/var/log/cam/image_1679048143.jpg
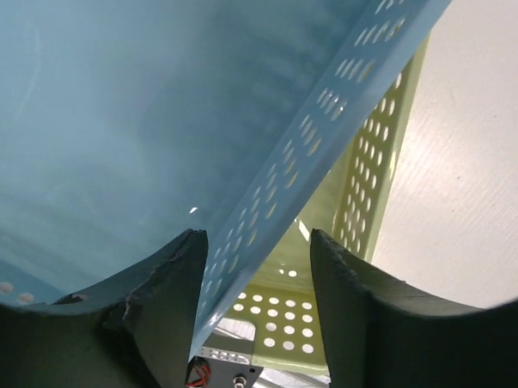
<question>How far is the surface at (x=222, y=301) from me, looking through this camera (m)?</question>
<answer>0.142 m from the camera.</answer>
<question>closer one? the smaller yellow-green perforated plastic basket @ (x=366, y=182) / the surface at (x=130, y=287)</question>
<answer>The surface at (x=130, y=287) is closer to the camera.</answer>
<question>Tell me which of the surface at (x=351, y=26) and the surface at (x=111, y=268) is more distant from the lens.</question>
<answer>The more distant is the surface at (x=111, y=268).</answer>
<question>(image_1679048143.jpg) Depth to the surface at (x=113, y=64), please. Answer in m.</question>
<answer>About 0.227 m from the camera.</answer>
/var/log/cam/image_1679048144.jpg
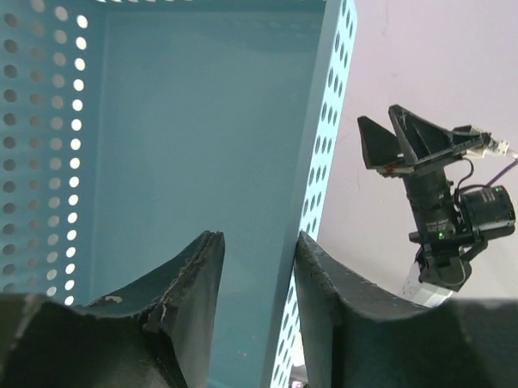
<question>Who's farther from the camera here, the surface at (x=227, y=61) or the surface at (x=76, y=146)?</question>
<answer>The surface at (x=76, y=146) is further away.</answer>
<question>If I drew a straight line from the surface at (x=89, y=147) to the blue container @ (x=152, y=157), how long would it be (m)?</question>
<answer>About 0.060 m.</answer>
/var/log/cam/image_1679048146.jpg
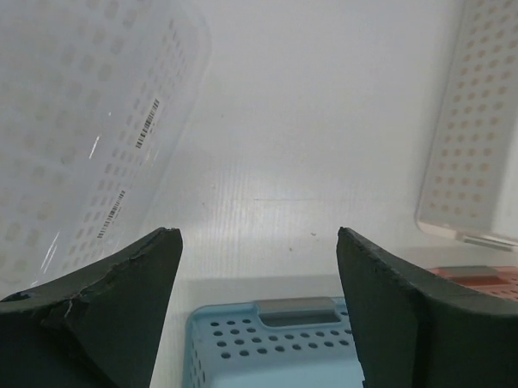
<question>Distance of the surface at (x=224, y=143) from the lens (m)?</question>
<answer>It's about 0.297 m away.</answer>
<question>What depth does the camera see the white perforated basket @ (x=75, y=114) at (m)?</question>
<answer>Estimated at 0.169 m.</answer>
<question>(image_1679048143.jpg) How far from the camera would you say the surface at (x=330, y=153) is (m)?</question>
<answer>Depth: 0.125 m.</answer>
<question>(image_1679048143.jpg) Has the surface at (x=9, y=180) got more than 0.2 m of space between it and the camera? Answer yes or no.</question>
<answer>Yes.</answer>
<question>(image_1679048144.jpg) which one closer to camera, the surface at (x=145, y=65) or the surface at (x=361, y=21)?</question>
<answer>Closer: the surface at (x=145, y=65)</answer>
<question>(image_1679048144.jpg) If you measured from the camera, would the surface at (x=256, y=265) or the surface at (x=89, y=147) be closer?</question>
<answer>The surface at (x=256, y=265) is in front.</answer>
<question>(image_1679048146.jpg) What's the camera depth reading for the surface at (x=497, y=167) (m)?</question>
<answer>Somewhere near 0.302 m.</answer>
